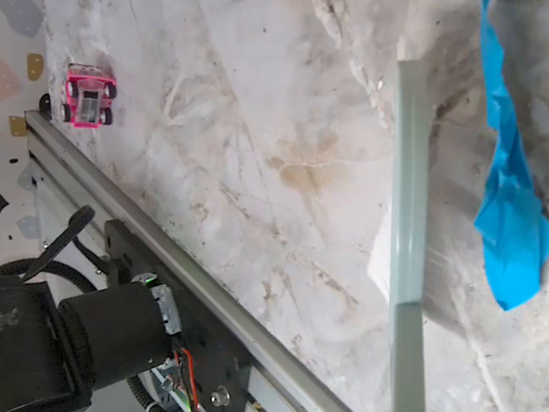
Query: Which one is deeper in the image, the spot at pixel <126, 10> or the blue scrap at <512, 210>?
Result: the spot at pixel <126, 10>
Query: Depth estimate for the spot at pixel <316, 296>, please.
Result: about 26.0 centimetres
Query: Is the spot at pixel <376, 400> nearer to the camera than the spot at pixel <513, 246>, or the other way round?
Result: the spot at pixel <513, 246>
